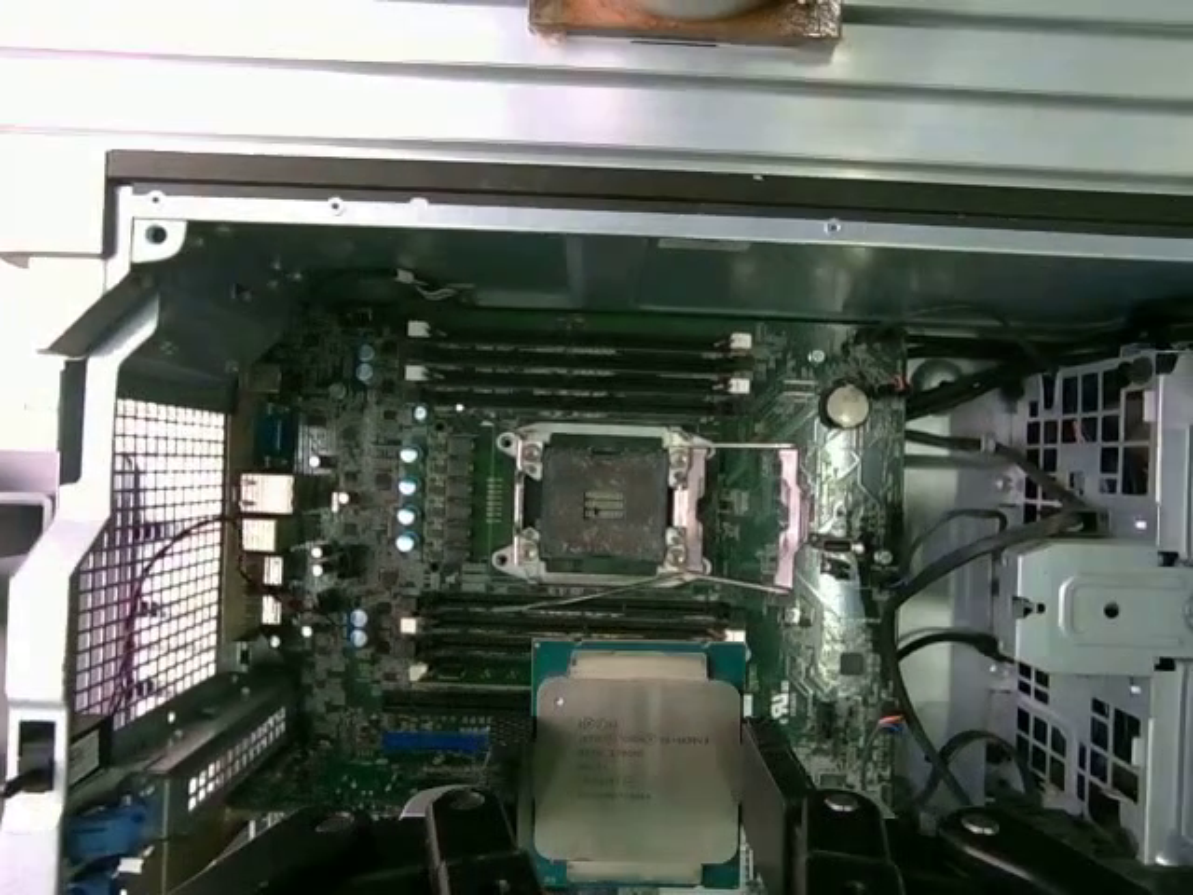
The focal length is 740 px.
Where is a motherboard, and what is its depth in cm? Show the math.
Pixel: (528, 476)
Endpoints: (273, 552), (894, 563)
Apparent span = sqrt((894 - 273)^2 + (563 - 552)^2) = 621 px
Physical span ≈ 28.7 cm
Distance = focal length * physical span / apparent span = 740 * 28.7 / 621 = 34.2 cm
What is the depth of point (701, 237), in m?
0.203
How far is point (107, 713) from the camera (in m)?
0.224
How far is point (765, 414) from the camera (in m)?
0.353
